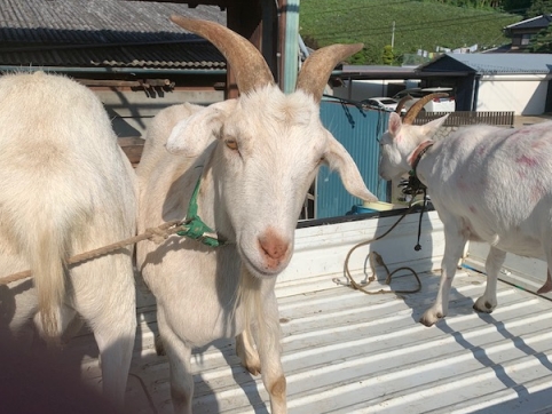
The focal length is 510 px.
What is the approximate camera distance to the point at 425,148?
16.0 ft

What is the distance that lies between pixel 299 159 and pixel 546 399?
2364 mm

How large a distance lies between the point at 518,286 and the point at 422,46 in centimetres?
6135

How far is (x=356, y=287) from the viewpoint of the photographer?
15.3 ft

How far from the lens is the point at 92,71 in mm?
8918

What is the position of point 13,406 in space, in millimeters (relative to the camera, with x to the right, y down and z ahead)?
(-399, 303, 757)

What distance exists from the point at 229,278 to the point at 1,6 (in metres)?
13.5

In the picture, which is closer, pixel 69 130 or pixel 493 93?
pixel 69 130

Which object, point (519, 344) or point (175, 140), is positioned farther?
point (519, 344)

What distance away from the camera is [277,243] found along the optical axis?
1.91 meters

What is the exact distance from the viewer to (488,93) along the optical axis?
33234mm

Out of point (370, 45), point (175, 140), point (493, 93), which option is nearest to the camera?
point (175, 140)

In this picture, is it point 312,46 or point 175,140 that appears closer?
point 175,140

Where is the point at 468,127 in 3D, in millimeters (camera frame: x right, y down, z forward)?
(1670, -687, 4487)

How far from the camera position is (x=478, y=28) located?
7281cm

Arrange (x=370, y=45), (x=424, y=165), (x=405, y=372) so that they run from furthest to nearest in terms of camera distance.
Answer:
(x=370, y=45) > (x=424, y=165) > (x=405, y=372)

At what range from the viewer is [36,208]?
6.43 feet

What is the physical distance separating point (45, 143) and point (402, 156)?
388cm

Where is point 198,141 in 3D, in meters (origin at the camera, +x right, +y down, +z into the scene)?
(-0.33, -0.28, 2.18)

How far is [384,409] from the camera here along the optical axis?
9.91ft

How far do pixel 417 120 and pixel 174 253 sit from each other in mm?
12744

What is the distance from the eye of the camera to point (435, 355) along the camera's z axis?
12.0ft

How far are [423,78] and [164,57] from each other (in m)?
21.0
